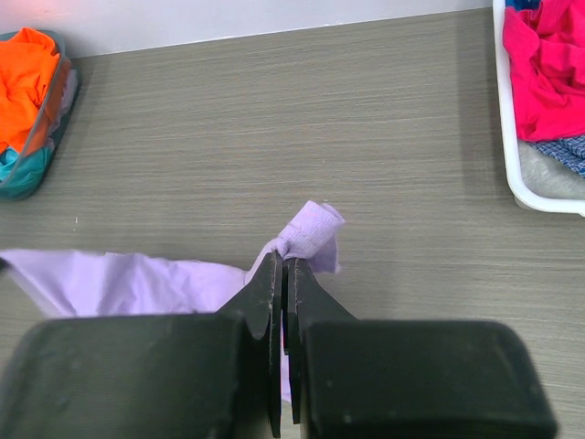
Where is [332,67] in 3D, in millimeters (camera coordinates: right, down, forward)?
(63, -251, 591)

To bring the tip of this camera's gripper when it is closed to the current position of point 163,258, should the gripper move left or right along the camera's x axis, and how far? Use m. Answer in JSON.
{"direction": "left", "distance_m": 0.200}

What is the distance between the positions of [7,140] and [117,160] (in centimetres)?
18.1

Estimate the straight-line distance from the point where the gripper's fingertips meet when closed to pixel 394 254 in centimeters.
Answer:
35.3

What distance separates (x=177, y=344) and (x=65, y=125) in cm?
81.8

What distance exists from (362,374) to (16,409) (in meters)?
0.029

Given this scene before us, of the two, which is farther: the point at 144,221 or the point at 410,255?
the point at 144,221

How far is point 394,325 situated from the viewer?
0.034 m

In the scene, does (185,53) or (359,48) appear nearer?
(359,48)

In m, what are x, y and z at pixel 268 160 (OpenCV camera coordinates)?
(-0.040, -0.092, 0.566)

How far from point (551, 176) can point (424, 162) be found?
0.509 feet

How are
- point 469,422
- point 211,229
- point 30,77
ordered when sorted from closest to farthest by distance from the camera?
point 469,422 → point 211,229 → point 30,77

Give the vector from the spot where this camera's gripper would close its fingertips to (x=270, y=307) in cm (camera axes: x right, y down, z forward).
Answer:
(-0.3, 0.4, -6.1)

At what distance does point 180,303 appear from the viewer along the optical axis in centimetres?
44.2

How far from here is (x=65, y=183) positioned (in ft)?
2.146

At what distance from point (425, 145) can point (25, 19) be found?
770mm

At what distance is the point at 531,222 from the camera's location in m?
0.445

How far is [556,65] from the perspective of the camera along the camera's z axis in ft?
1.255

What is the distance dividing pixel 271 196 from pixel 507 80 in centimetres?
33.3

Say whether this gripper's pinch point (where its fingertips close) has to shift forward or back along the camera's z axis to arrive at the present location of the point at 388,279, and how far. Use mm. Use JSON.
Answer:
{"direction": "forward", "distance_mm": 317}

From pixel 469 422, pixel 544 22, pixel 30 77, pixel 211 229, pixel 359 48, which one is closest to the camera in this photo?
pixel 469 422

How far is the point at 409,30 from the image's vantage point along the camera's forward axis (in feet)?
1.892

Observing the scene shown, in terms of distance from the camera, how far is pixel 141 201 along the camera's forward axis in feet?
1.969

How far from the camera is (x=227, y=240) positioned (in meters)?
0.539

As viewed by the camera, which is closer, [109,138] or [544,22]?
[544,22]

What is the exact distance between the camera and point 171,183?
596 millimetres

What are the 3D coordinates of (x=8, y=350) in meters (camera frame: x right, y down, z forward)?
(-0.459, 0.212, 0.570)
